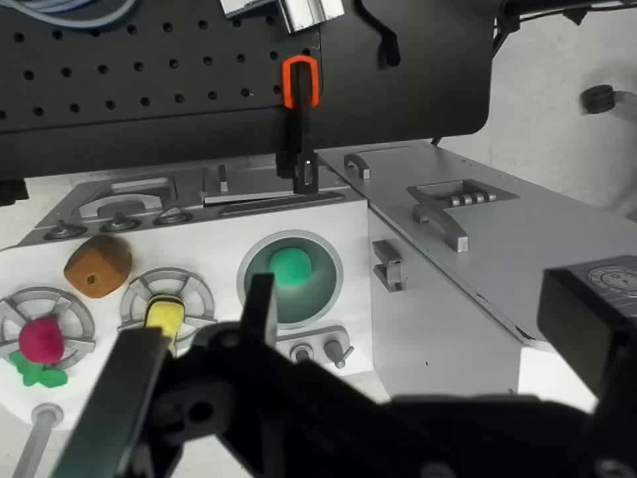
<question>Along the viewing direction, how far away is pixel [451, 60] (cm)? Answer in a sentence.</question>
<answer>It's about 43.4 centimetres away.</answer>
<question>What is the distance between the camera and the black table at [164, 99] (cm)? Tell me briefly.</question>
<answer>Around 38.8 centimetres.</answer>
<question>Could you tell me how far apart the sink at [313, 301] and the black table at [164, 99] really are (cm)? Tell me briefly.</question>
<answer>Around 44.8 centimetres, point to point.</answer>
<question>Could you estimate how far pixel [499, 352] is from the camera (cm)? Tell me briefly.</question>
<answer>42.9 centimetres, roughly.</answer>
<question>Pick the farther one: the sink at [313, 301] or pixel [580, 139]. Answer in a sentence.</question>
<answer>It's pixel [580, 139].</answer>
